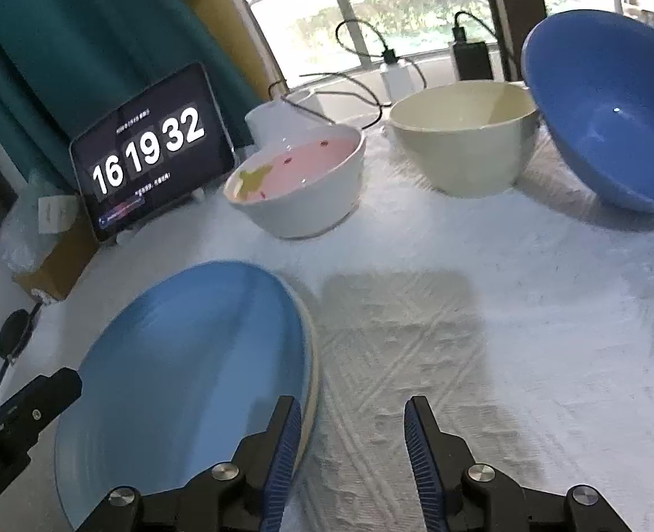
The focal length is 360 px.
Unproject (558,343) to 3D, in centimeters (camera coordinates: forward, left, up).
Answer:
(14.6, -11.5, -3.5)

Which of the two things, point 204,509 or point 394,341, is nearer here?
point 204,509

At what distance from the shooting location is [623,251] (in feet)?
0.54

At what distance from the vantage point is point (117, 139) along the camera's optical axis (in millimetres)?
426

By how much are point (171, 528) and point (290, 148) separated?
0.32m

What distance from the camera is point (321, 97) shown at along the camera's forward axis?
1.419ft

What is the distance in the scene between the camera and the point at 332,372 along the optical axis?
0.19 meters

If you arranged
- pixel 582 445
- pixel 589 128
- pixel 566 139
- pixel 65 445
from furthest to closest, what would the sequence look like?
1. pixel 589 128
2. pixel 65 445
3. pixel 566 139
4. pixel 582 445

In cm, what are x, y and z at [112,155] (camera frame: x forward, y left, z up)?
(43.1, 31.1, 16.9)

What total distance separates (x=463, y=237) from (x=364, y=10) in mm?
1841

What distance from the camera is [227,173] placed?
0.44 metres

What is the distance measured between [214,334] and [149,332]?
6.0 cm

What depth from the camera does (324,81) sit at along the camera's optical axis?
1.81 metres

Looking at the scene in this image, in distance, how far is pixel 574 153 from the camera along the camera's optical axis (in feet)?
0.51

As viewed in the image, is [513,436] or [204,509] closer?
[204,509]

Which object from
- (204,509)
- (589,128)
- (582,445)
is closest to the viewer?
(204,509)

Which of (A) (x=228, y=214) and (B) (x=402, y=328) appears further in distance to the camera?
(A) (x=228, y=214)

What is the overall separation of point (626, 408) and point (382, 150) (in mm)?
323

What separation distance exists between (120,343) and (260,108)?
0.32 meters

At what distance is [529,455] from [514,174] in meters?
0.19

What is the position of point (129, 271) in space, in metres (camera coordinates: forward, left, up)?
(0.378, 0.236, 0.000)

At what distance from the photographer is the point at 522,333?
6.26 inches

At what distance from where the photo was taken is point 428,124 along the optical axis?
0.29 metres
